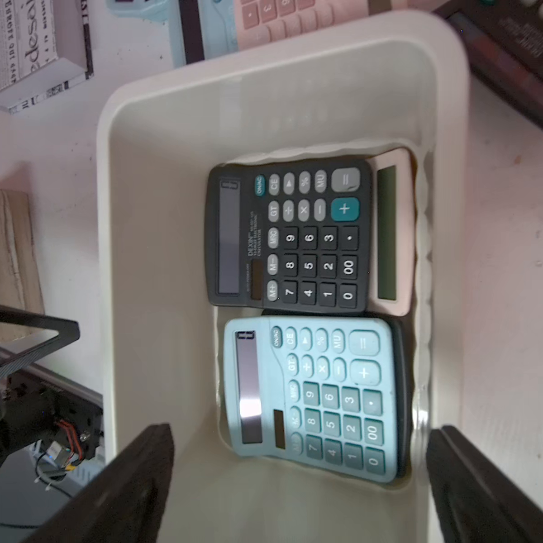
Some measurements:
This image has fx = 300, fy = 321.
Q: What 3D move, in the hand's own frame, puts the fingertips on the pink calculator at (394, 235)?
A: 0.068 m right, 0.004 m up and 0.164 m forward to get there.
Q: Is the gripper's aim off the black calculator at (291, 237) by no more than 0.03 m? True or false?
A: True
Q: What's the depth to the black calculator at (291, 237)?
A: Estimated at 0.259 m.
Q: How far to the side of the end effector does the light blue calculator at (313, 400) lie?
A: 0.005 m right, approximately.
